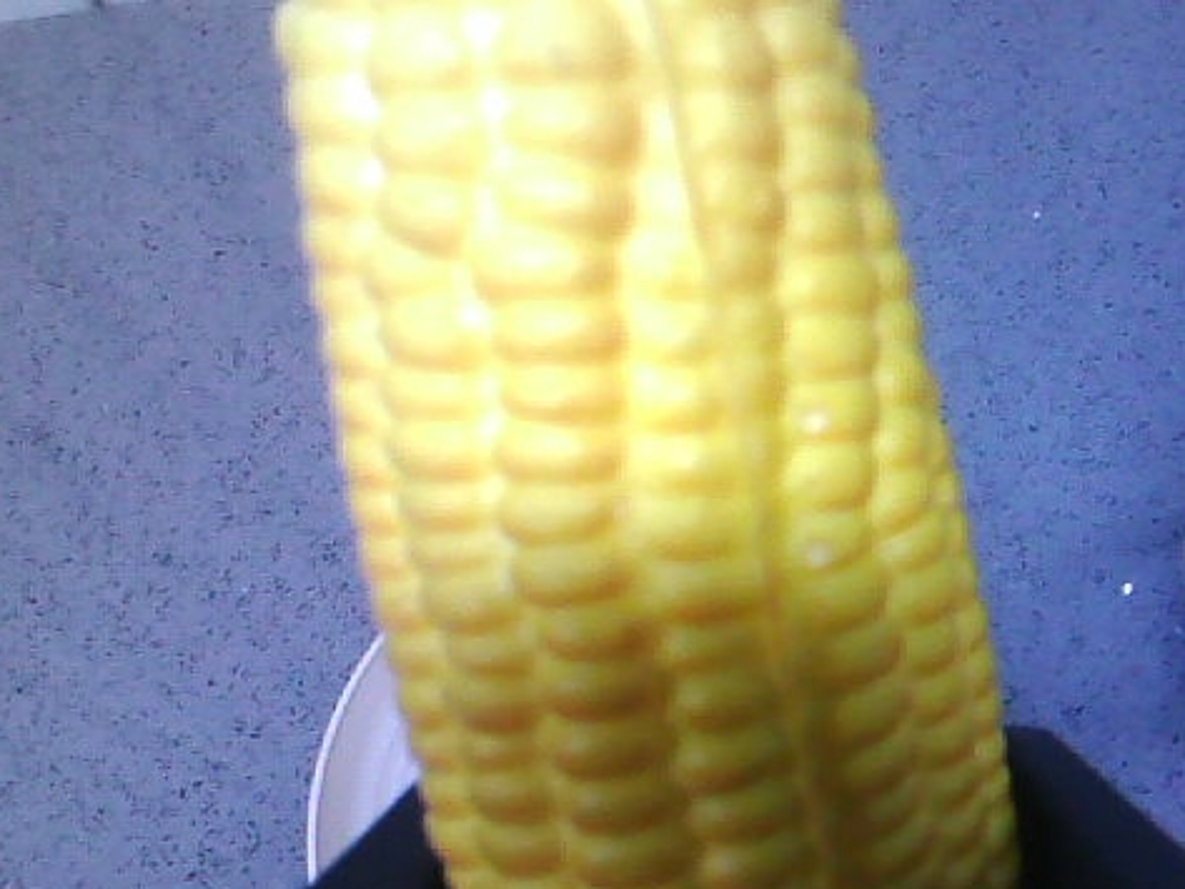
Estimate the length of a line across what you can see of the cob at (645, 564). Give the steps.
Actual size ≈ 4.3 cm
Edge pixels: (376, 613), (962, 507)
Size in the image = √((962 - 376)² + (613 - 507)²) = 596 px
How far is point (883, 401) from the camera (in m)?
0.086
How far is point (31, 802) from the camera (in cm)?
41.9
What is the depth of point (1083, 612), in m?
0.416
